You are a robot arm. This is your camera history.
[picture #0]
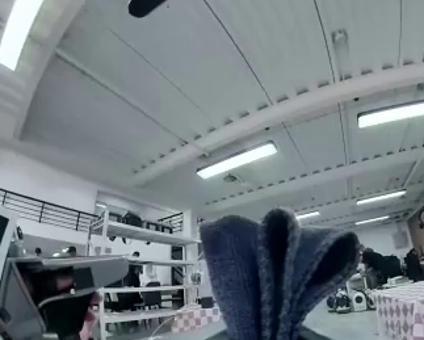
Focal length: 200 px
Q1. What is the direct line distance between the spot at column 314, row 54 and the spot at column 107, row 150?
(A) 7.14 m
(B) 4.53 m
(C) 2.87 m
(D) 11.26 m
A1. (C)

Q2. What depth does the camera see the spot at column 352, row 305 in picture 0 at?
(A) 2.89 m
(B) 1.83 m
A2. (A)

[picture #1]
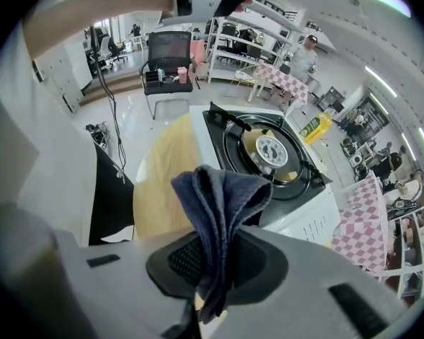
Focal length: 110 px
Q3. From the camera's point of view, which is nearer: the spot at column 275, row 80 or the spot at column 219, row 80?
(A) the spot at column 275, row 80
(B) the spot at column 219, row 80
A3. (A)

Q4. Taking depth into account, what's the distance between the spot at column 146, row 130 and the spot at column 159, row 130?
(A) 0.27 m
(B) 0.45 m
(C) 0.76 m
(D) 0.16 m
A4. (D)

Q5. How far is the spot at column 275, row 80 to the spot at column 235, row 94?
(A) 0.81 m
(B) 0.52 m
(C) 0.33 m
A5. (A)

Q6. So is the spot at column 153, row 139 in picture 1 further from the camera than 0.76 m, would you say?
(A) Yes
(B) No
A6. (A)

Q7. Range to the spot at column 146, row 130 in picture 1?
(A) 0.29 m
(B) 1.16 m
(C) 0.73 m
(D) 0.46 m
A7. (B)

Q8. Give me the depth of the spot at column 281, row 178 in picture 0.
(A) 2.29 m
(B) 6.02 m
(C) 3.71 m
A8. (C)

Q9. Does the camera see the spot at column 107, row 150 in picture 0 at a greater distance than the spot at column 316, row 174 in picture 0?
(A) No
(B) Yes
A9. (A)

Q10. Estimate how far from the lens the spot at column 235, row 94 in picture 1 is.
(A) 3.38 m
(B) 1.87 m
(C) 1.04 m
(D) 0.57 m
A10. (B)

